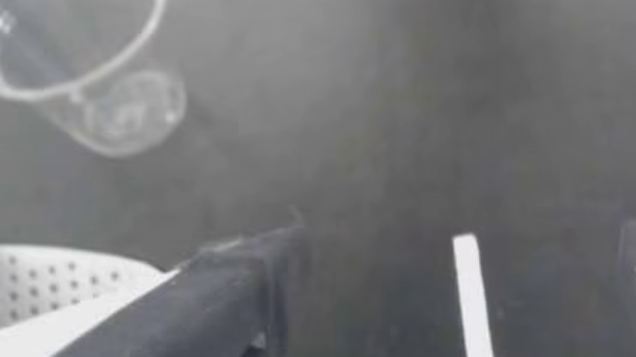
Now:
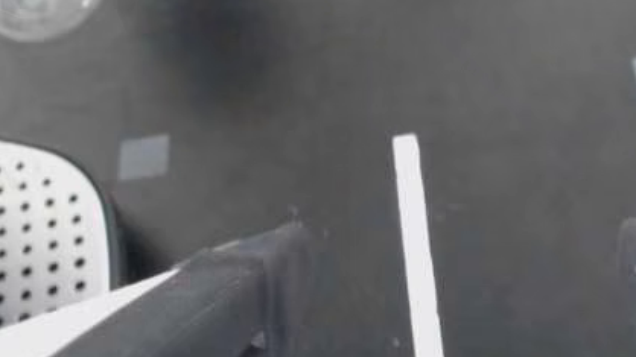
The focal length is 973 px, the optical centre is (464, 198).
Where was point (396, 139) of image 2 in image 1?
[456, 239]
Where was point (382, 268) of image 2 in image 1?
out of view
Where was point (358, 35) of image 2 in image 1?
[418, 141]
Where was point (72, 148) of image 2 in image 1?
[154, 253]
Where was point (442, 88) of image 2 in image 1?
[497, 190]
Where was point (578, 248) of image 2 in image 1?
[631, 341]
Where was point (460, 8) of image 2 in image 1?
[512, 113]
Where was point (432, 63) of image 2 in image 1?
[488, 166]
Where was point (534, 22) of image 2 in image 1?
[583, 124]
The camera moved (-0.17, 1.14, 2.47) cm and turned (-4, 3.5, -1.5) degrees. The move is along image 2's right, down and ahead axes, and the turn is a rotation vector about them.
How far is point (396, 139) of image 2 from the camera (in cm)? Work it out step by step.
Same point in image 1: (456, 239)
Lens distortion: small
With the camera's turn undone = (456, 239) rotated by (4, -3.5, 1.5) degrees = (396, 170)
Shift in y = 170 - 139 = 31 px
Pixels from centre = 170 - 198 = -28 px
Depth = (focal length * move down - pixels from centre * move ahead) / shift = (973 * 1.14 - (-28) * 2.47) / 31 = (1109.22 - (-69.16)) / 31 = 1178.38 / 31 = 38.0 cm
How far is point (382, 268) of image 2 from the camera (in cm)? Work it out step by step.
Same point in image 1: out of view, so can't triangulate
Estimated depth: about 35.2 cm
